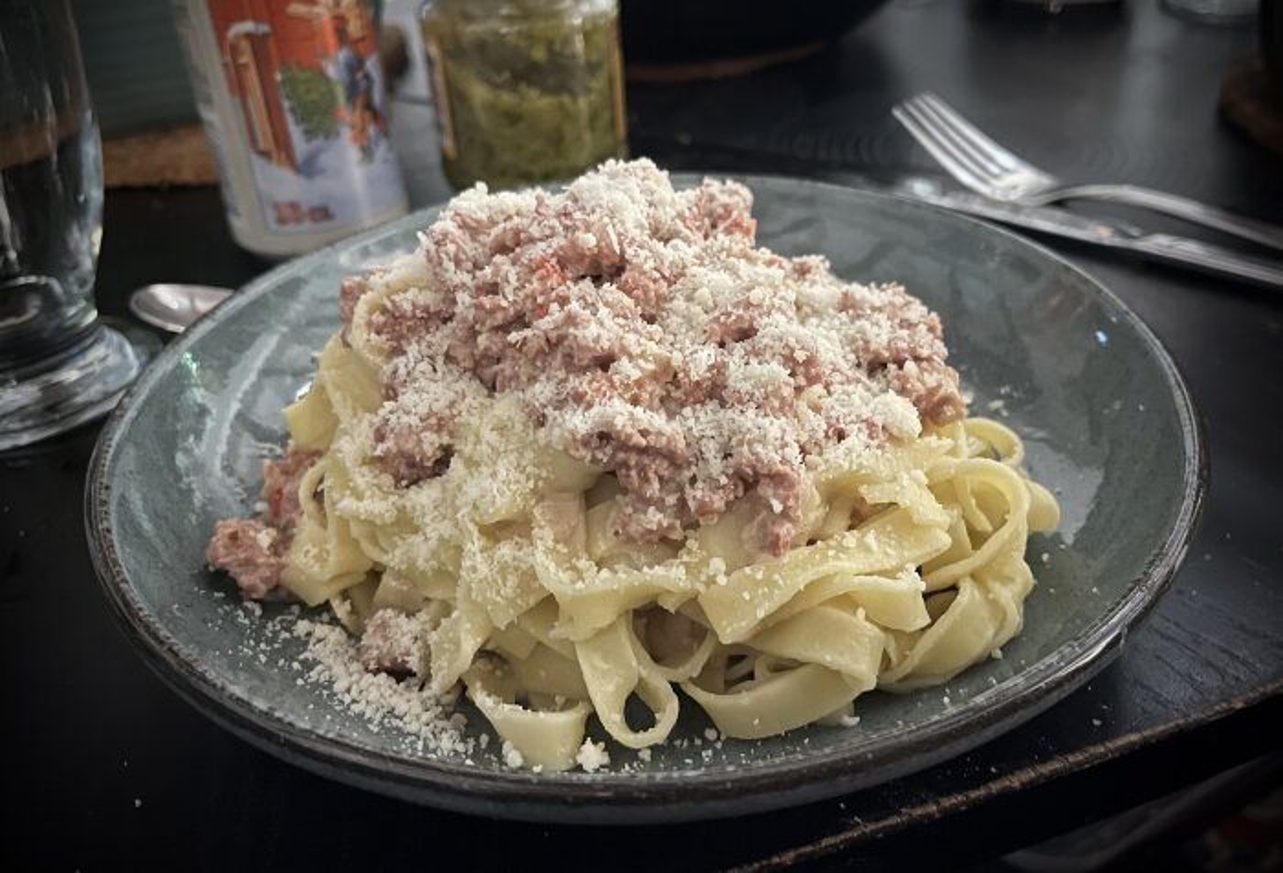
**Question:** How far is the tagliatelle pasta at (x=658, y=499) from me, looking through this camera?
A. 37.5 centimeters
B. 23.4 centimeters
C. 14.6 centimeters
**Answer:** A

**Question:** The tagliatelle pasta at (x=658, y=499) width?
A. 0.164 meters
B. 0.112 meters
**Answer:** A

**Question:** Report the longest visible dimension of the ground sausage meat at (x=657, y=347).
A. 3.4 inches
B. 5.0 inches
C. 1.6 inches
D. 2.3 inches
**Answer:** B

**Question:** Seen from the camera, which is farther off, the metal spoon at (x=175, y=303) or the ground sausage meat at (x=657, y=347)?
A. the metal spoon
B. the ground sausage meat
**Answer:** A

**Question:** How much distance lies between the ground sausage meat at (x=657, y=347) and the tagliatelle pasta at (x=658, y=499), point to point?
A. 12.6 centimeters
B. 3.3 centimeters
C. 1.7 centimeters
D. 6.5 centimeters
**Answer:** B

